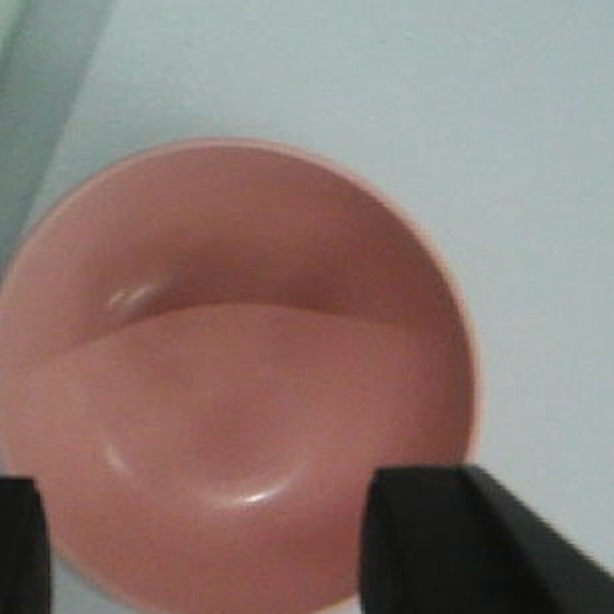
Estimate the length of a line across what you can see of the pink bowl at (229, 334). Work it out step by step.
True size ≈ 13.3 cm
Opposite edges: (71, 561), (373, 193)
Size in pixels = sqrt((373 - 71)^2 + (561 - 193)^2) = 476 px
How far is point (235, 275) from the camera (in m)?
0.318
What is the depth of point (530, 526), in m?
0.099
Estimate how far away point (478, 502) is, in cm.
10.6
